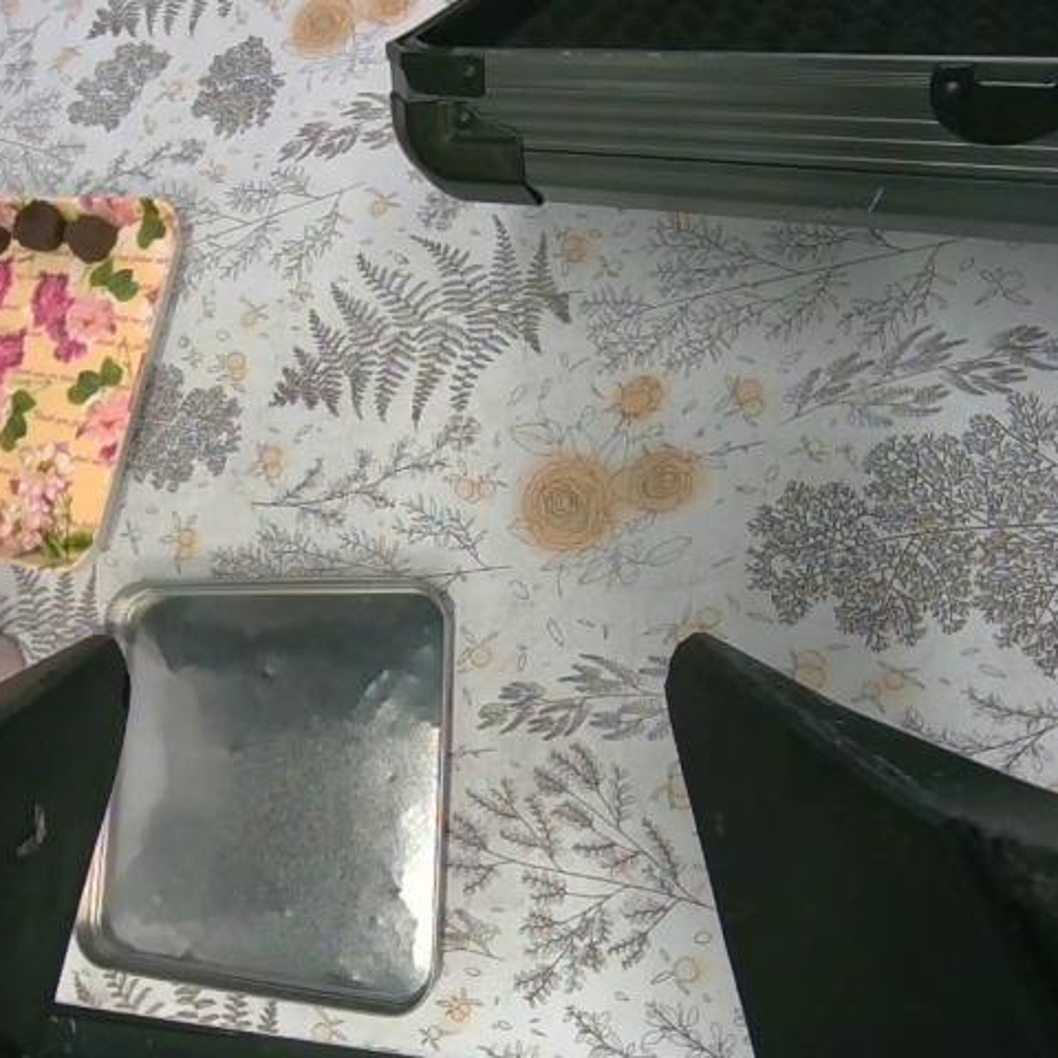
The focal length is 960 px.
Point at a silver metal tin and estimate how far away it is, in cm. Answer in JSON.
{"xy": [265, 880], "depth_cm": 43.9}
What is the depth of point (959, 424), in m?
0.371
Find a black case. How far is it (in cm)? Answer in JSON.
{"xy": [1043, 120], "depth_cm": 21.9}
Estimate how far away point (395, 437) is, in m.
0.461
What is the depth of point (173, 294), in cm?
52.9
